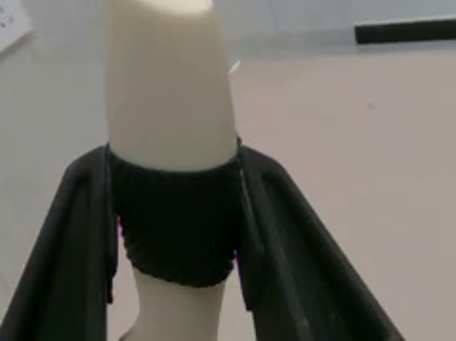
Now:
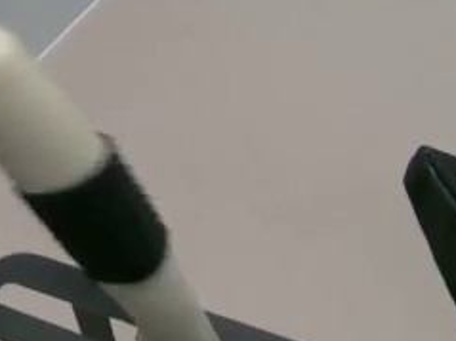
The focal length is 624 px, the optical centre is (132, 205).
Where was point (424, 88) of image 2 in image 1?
[423, 242]
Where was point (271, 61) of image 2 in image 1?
hidden
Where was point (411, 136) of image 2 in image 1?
[409, 289]
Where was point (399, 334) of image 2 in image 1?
out of view
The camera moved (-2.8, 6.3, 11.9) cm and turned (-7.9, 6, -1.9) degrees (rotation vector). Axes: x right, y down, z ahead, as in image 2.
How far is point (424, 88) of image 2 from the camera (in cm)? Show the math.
In image 1: (423, 242)
Lens distortion: small
Without the rotation = (423, 242) rotated by (7.9, -6, 1.9) degrees = (347, 164)
Parallax in x = 347 − 424 = -77 px
Pixels from centre = 347 − 132 = 215 px
Depth = (focal length × move right − pixels from centre × move ahead) / parallax = (624 × (-2.8) − 215 × 11.9) / (-77) = (-1747.2 − 2558.5) / (-77) = -4305.7 / (-77) = 55.9 cm
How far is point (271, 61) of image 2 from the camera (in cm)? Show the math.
In image 1: hidden, so can't triangulate
Estimated depth ≈ 61.5 cm
